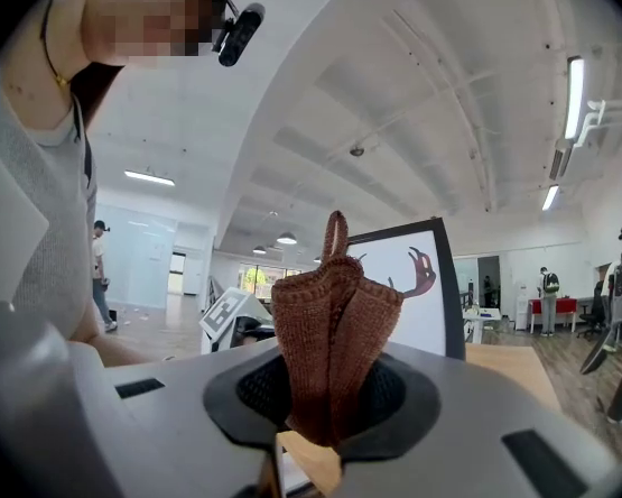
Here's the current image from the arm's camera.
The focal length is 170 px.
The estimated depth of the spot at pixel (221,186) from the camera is 4.829 meters.
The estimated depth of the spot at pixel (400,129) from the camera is 2.288 meters.
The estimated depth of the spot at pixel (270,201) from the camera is 5.515 meters.
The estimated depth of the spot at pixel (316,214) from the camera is 6.247 meters.
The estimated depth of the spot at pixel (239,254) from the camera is 8.057 meters.
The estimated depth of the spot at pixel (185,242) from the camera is 6.730 meters.
